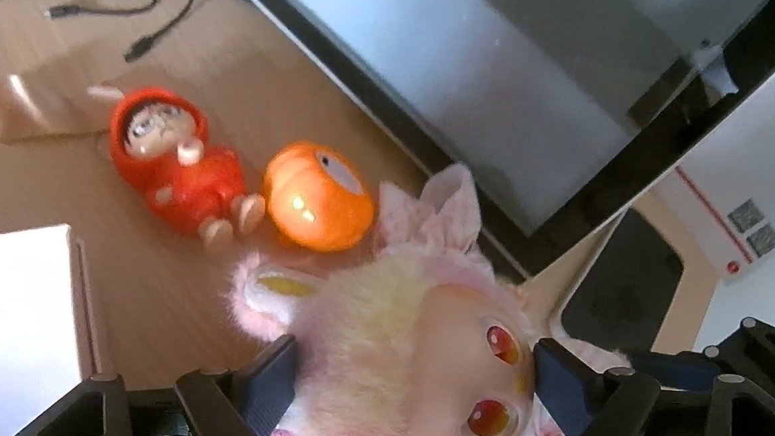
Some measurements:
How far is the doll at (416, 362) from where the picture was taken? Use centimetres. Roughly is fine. 12 cm
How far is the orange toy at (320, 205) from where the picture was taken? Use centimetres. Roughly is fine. 22 cm
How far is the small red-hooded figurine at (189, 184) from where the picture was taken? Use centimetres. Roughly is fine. 20 cm
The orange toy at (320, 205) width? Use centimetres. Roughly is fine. 6 cm
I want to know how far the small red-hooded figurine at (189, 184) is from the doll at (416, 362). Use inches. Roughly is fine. 5 in
